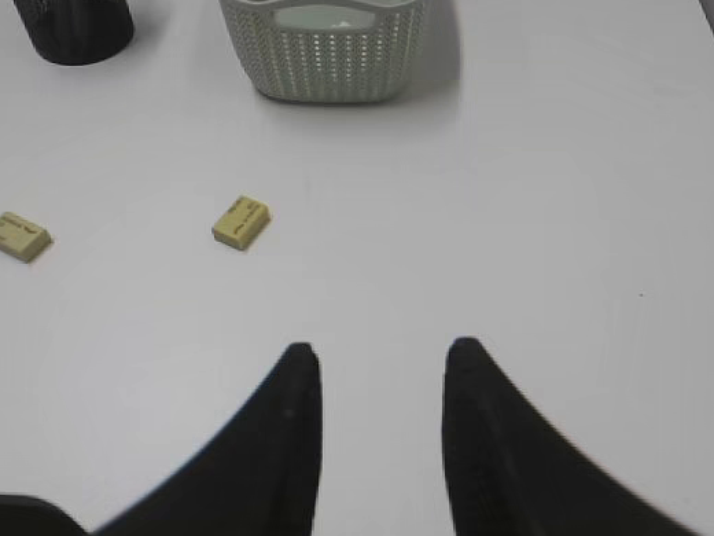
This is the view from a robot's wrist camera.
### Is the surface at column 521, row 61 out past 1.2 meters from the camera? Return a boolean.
false

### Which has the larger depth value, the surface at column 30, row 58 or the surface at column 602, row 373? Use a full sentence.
From the camera's viewpoint, the farther of the surface at column 30, row 58 and the surface at column 602, row 373 is the surface at column 30, row 58.

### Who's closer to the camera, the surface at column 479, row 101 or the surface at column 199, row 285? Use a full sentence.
From the camera's viewpoint, the closer of the surface at column 479, row 101 and the surface at column 199, row 285 is the surface at column 199, row 285.

